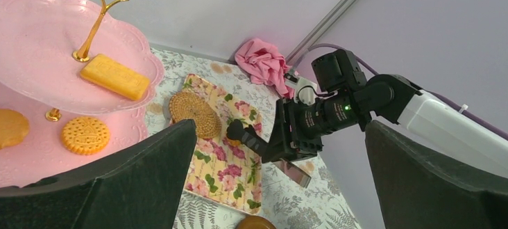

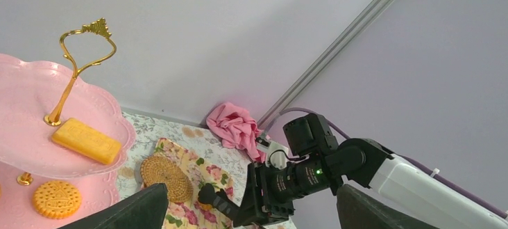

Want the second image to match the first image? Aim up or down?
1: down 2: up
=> 1
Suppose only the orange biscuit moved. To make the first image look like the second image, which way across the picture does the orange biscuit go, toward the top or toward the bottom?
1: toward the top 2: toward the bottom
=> 2
